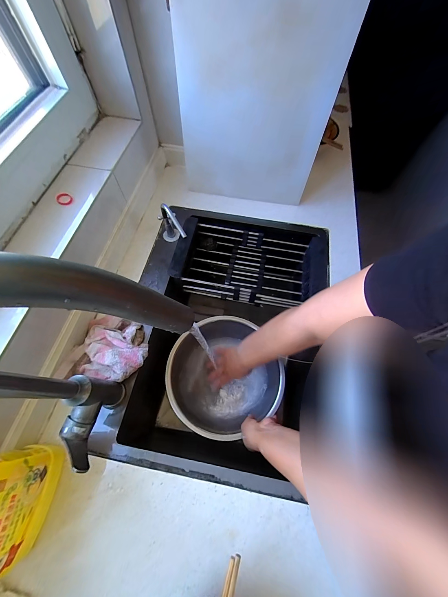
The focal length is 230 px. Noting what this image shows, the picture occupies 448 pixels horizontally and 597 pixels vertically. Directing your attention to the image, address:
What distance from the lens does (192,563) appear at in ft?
1.105

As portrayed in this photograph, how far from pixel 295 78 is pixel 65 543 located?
42.01 inches

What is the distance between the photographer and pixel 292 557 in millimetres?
346

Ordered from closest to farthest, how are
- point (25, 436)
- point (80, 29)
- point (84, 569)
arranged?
point (84, 569)
point (25, 436)
point (80, 29)

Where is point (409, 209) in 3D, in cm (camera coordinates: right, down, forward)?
(108.6, -51.9, 134.2)

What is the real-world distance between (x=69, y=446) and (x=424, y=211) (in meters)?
1.830

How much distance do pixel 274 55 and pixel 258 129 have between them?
146mm

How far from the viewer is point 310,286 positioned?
22.49 inches

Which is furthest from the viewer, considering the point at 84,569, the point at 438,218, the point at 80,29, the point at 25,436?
the point at 438,218

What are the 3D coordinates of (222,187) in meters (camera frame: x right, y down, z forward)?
(-0.005, -0.326, 0.674)

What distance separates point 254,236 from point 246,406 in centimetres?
46.7

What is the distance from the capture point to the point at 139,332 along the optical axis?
1.592 feet

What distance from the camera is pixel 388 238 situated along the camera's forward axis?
151.2 centimetres

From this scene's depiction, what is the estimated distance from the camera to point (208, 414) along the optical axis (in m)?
0.600

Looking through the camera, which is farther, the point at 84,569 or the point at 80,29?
the point at 80,29

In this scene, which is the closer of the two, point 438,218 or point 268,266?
point 268,266

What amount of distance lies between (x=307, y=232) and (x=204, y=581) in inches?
28.07

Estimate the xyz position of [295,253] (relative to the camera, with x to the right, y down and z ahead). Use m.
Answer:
(0.212, -0.133, 0.675)

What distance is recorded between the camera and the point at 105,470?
1.259 feet

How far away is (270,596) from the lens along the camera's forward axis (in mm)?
326

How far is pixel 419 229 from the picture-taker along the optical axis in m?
1.399

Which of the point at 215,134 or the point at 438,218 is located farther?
the point at 438,218

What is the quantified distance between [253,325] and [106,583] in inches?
19.84
